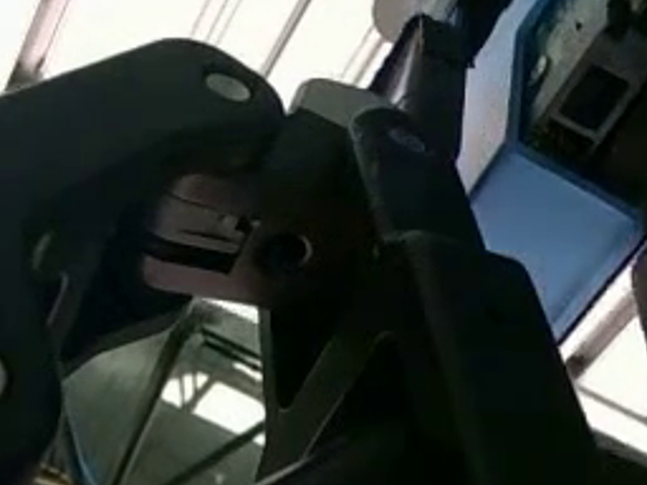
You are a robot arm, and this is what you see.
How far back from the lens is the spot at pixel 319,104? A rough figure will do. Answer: 12 cm.
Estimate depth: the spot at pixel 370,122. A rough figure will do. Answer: 11 cm.
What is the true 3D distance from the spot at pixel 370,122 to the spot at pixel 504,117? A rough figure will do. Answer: 2 cm.
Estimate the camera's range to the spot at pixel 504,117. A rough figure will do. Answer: 13 cm.
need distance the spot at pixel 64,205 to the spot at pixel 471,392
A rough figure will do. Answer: 4 cm.
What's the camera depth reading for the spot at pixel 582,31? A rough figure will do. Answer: 12 cm.
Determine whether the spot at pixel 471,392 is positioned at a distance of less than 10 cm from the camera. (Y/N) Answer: Y.
